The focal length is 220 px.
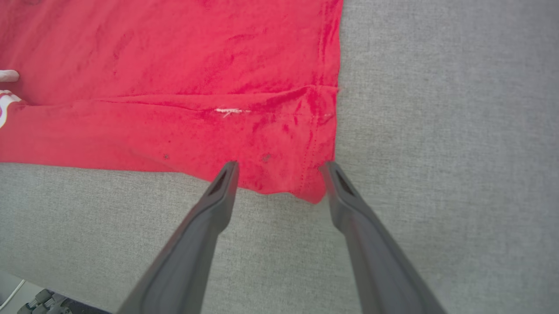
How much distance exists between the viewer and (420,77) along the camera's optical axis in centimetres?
16.2

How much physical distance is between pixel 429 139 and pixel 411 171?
2.7cm

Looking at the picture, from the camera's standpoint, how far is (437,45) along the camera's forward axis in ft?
0.546

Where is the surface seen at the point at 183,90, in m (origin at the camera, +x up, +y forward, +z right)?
(0.054, 0.178, -0.079)

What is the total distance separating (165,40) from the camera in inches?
7.66

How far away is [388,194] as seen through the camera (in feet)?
0.502

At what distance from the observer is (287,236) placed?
159 millimetres

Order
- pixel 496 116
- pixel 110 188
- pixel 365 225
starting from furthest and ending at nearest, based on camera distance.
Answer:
1. pixel 110 188
2. pixel 496 116
3. pixel 365 225

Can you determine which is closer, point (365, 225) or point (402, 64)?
point (365, 225)

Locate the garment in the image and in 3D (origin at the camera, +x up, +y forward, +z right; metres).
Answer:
(174,66), at (0.077, 0.185, -0.090)

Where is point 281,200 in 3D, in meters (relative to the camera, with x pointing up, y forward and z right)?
(-0.035, 0.162, 0.003)

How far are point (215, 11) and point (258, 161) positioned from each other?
14.4 centimetres

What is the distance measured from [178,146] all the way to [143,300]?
0.126m

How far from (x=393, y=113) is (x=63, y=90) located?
30.1 centimetres

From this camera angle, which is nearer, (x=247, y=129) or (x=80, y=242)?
(x=247, y=129)

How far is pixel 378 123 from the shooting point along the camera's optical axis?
16.0 cm

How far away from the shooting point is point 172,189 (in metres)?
0.174

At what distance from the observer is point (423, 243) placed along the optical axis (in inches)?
5.82
